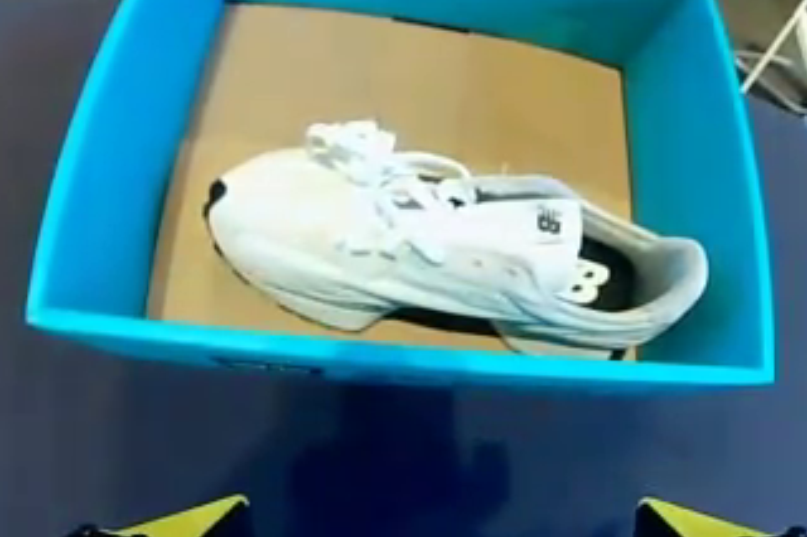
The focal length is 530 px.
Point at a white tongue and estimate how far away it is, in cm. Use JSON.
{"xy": [543, 230], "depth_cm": 25.8}
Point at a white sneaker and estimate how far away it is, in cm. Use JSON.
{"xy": [351, 230], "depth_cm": 27.1}
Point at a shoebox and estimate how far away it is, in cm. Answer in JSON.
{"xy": [515, 41], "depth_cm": 41.1}
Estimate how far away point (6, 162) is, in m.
0.301
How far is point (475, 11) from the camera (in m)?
0.378
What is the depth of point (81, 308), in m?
0.218
